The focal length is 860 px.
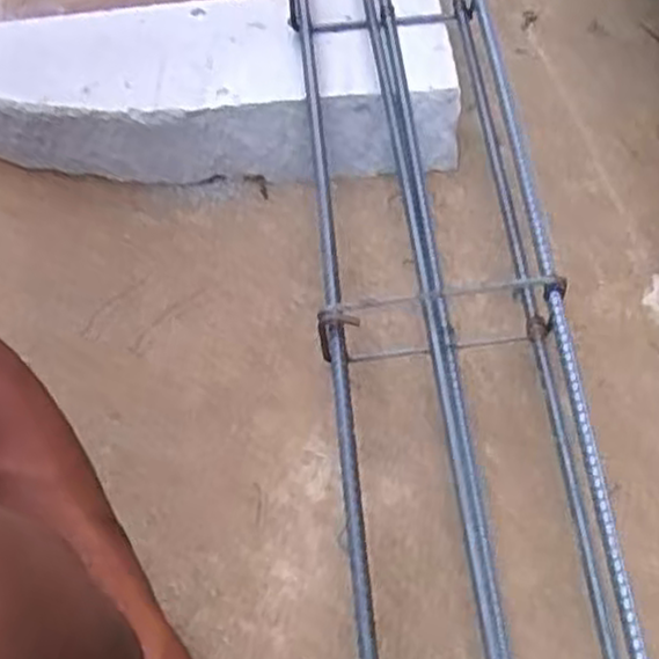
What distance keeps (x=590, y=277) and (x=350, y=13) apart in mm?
289

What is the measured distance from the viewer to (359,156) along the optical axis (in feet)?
2.35

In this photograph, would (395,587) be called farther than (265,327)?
No

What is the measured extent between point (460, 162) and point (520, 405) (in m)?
0.23

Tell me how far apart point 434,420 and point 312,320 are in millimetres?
122

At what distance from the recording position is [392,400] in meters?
0.66

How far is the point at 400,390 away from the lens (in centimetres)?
65.5

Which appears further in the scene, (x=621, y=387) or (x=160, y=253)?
(x=160, y=253)

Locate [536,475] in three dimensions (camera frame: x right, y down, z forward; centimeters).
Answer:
(14.4, 10.2, 61.3)

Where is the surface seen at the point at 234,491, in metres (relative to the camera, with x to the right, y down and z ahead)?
(-0.067, 0.115, 0.611)

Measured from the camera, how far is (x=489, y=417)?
25.00 inches

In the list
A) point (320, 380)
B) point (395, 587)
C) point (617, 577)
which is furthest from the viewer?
point (320, 380)

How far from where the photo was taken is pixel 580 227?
0.69 m

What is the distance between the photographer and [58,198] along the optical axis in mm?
743

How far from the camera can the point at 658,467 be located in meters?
0.61

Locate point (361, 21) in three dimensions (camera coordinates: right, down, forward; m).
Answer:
(0.026, -0.252, 0.698)

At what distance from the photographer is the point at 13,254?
72.0 centimetres

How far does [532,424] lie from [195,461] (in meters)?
0.24

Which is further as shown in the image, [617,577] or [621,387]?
[621,387]

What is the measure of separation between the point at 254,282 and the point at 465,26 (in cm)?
27.1

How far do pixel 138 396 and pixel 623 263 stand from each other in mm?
388

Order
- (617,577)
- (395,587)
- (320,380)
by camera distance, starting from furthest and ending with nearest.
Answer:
(320,380) > (395,587) > (617,577)

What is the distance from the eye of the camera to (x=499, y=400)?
639mm
